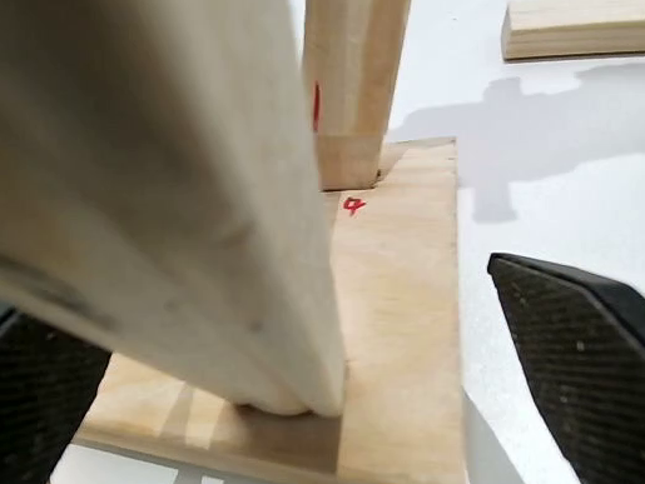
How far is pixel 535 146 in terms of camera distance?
201 mm

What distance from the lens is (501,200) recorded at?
0.182m

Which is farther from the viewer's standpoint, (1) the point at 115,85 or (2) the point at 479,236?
(2) the point at 479,236

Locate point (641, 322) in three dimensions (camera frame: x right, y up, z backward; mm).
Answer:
(48, -12, -58)

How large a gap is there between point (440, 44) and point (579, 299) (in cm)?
28.5

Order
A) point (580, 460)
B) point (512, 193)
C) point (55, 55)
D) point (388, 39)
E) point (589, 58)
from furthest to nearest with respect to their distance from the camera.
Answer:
point (589, 58) > point (512, 193) > point (388, 39) > point (580, 460) > point (55, 55)

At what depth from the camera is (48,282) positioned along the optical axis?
0.210 feet

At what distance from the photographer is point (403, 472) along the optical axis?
0.317 feet

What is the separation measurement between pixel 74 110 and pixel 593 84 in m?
0.268

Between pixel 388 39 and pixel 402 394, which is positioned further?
pixel 388 39

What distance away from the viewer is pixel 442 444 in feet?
0.328

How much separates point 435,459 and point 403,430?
1.0 centimetres

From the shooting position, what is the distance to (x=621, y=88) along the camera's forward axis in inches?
8.47

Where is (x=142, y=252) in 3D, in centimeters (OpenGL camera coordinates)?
(-2.8, -0.2, -5.9)

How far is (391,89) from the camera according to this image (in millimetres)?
155

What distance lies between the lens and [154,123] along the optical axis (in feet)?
0.152

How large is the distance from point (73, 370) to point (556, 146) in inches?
8.74

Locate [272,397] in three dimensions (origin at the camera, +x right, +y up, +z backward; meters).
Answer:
(-0.013, -0.040, -0.096)

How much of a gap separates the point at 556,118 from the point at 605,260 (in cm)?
9.9

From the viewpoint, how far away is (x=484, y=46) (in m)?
0.277

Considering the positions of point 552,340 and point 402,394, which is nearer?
point 552,340

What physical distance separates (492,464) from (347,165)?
0.126 m

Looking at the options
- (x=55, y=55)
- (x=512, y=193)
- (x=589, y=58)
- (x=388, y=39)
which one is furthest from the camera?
(x=589, y=58)
